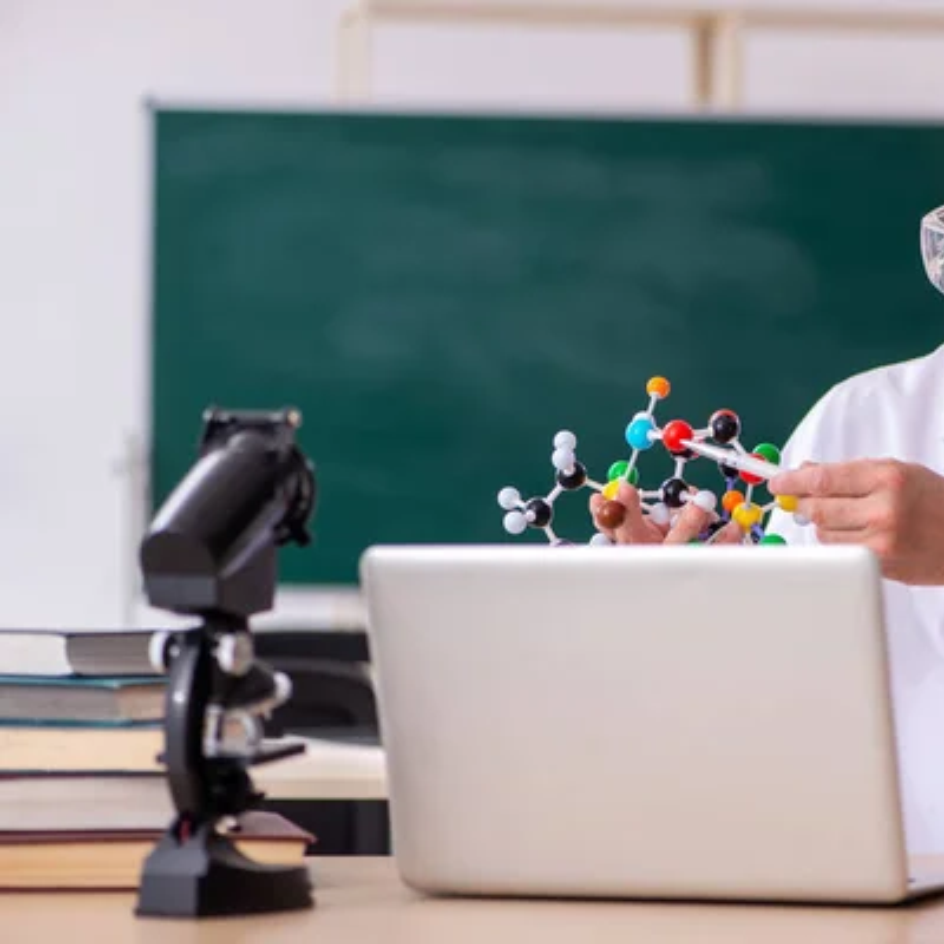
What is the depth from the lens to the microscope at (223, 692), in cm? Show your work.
Opposite edges: (227, 410), (223, 917)
Actual size across the view ≈ 33.4 cm
Size in pixels = √((227 - 223)² + (917 - 410)²) = 507 px
Focal length ≈ 3380 px
Depth = focal length · actual size / size in pixels = 3380 · 33.4 / 507 = 222.7 cm
